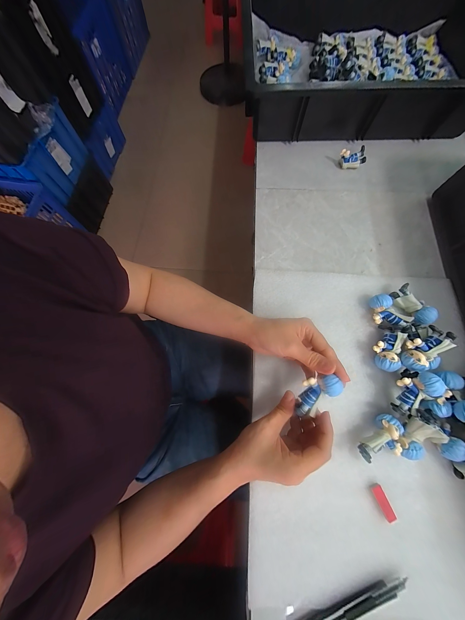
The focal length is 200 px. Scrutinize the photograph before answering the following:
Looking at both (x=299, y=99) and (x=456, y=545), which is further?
(x=299, y=99)

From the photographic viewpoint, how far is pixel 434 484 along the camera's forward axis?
10.02 inches

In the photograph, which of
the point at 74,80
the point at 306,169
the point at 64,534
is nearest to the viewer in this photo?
the point at 64,534

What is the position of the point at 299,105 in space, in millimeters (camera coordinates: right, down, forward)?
(113, -345, 345)

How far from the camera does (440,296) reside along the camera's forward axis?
1.060 feet

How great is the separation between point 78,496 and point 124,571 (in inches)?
5.58

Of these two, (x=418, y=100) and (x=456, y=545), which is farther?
(x=418, y=100)

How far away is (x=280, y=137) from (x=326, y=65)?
0.518 ft

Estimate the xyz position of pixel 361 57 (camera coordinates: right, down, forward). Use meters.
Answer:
(0.276, -0.538, 0.437)

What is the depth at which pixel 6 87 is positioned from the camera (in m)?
0.762

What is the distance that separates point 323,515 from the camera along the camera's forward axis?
0.248m

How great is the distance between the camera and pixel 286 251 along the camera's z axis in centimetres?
34.8

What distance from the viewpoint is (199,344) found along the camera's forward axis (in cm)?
45.7

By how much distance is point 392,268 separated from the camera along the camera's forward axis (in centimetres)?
33.8

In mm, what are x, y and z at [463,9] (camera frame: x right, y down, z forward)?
(478, -625, 425)

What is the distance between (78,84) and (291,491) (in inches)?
74.13

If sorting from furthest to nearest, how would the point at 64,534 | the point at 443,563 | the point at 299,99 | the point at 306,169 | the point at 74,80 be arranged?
the point at 74,80 > the point at 306,169 > the point at 299,99 > the point at 443,563 > the point at 64,534

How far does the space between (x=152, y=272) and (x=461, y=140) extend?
2.162 feet

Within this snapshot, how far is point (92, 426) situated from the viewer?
0.214 meters

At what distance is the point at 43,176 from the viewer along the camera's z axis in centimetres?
89.2

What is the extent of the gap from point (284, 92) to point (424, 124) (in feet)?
0.919

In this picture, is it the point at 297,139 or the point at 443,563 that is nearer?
the point at 443,563

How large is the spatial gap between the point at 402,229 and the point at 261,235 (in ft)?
0.819
